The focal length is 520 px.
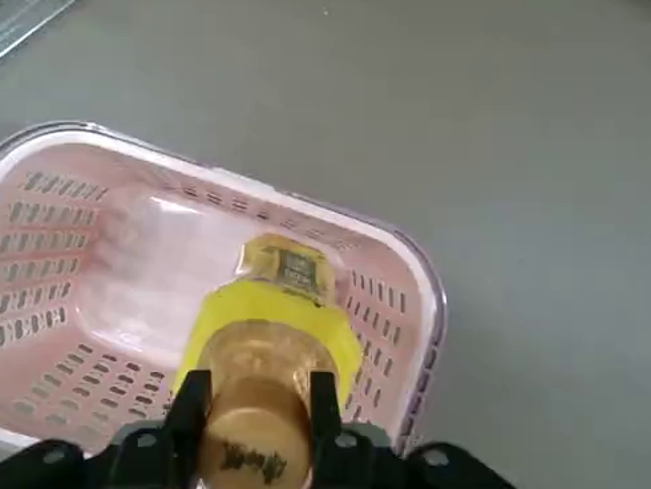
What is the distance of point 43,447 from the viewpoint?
10.1 cm

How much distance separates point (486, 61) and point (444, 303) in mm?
288

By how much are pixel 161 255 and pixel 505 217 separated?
0.332 m

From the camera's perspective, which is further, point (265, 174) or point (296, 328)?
point (265, 174)

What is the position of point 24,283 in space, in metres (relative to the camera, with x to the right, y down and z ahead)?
(-0.218, 0.029, 0.359)

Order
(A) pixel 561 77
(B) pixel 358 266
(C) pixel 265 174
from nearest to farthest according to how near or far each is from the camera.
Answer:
(B) pixel 358 266 → (C) pixel 265 174 → (A) pixel 561 77

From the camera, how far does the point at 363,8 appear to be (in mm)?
483

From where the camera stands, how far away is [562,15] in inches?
20.18

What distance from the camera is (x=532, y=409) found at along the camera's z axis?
1.739ft

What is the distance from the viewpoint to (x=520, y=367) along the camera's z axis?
0.526 m

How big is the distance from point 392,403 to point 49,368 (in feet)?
0.847

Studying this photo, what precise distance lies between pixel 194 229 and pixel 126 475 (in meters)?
0.386

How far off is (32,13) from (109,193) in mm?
178

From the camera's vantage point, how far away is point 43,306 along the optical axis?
40.0cm

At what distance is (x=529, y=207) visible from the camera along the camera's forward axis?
518mm

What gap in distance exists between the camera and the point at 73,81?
0.448 m

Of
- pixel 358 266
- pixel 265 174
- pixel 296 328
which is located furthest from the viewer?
pixel 265 174

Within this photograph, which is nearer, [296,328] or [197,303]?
[296,328]

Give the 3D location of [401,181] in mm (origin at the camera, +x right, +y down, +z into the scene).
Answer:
(72, -61, 498)

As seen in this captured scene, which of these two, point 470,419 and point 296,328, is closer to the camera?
point 296,328

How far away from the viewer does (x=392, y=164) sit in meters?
0.496

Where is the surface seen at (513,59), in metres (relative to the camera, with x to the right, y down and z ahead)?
(0.182, -0.180, 0.508)

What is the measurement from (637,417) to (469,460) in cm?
54.3
